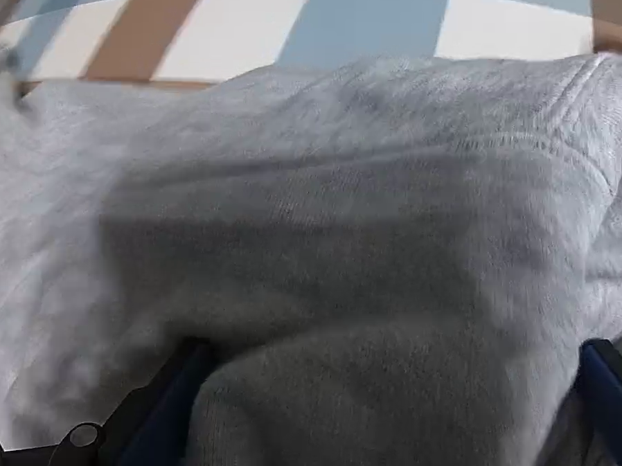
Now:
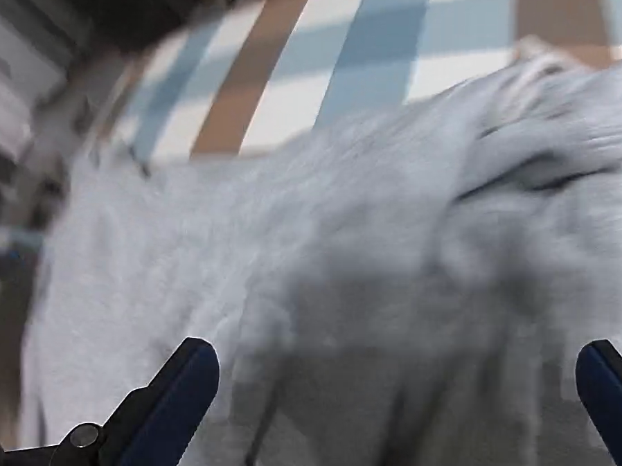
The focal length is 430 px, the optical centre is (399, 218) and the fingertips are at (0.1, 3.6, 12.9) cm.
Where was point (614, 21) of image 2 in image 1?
out of view
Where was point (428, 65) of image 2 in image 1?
[469, 5]
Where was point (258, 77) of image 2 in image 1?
out of view
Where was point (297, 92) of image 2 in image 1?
[256, 3]
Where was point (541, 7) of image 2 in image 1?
out of view
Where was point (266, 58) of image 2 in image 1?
out of view
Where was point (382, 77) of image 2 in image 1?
[400, 5]
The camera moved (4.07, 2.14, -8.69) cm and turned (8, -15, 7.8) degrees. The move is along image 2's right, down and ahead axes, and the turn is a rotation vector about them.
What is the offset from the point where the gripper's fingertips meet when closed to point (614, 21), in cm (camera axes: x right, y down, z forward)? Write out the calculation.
Match in image 1: out of view, so can't triangulate
Estimated depth: about 20.4 cm
Right of the camera: about 12.2 cm
Down from the camera: about -11.3 cm
Offset = (right, down, depth) - fingertips = (12.2, -11.3, 20.4) - (0.1, 3.6, 12.9) = (12.1, -14.9, 7.5) cm
Between the fingers? no
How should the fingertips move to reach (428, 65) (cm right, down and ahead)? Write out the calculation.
Match in image 1: (469, 5)
Lens distortion: noticeable, but triangulation still works here
Corrected for the turn = (469, 5) rotated by (-8, 15, -7.8) degrees = (557, 49)
Shift in x = 557 - 428 = 129 px
Pixels from centre = 557 - 399 = 158 px
Depth = (focal length * move right - pixels from centre * move ahead) / shift = (430 * 4.07 - 158 * (-8.69)) / 129 = (1750.1 - (-1373.02)) / 129 = 3123.12 / 129 = 24.2 cm
Right of the camera: about 1.7 cm
Down from the camera: about -9.1 cm
Offset = (right, down, depth) - fingertips = (1.7, -9.1, 24.2) - (0.1, 3.6, 12.9) = (1.6, -12.7, 11.3) cm
Between the fingers? no
